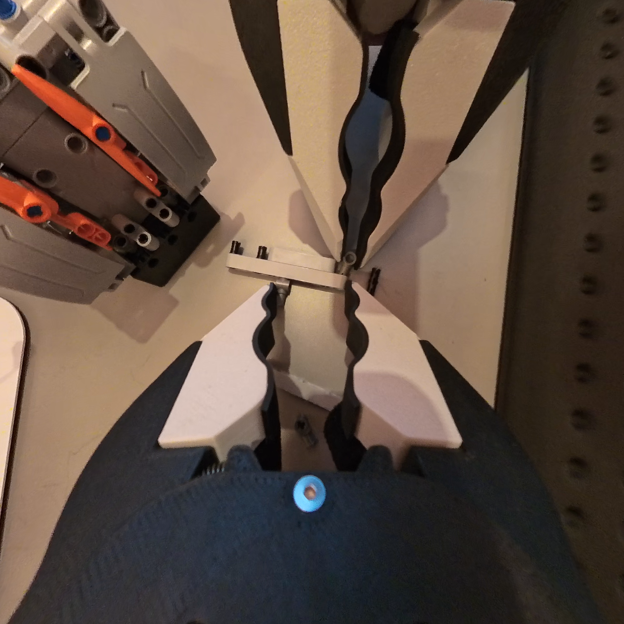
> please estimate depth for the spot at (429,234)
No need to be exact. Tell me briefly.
Roughly 0.16 m from the viewpoint.
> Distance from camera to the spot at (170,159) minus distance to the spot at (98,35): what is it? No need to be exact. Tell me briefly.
0.03 m farther.
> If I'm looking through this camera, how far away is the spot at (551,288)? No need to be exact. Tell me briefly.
The depth is 0.13 m.
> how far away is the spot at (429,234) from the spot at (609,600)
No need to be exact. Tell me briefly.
0.19 m
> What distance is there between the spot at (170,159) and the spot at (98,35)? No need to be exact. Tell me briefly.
They're about 0.04 m apart.
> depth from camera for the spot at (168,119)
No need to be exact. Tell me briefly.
It's about 0.10 m away.
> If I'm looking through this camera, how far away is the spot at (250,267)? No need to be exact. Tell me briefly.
I'd estimate 0.15 m.
